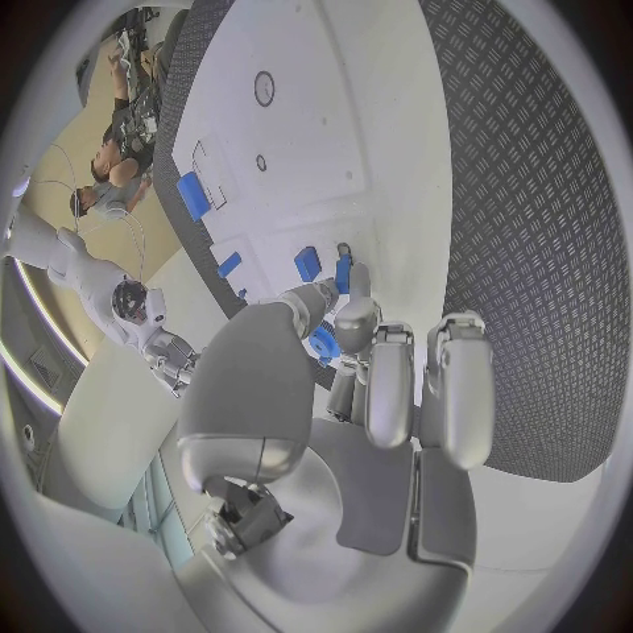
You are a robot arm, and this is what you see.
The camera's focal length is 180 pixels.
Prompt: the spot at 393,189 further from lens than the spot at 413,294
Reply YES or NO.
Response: NO

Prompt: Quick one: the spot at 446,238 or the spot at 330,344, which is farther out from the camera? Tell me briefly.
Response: The spot at 330,344, I'd say.

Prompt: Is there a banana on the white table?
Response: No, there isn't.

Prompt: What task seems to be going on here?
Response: A robot hand seems to be handling small blue parts on a white table.

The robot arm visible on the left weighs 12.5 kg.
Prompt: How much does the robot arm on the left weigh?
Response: The robot arm on the left weighs 12.5 kg.

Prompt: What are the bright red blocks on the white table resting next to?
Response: The blocks on the table are blue, not red.

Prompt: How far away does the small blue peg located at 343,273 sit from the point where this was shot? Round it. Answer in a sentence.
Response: It's about 13 cm away.

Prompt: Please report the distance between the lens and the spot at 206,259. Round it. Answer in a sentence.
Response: The camera is 42 cm from the spot at 206,259.

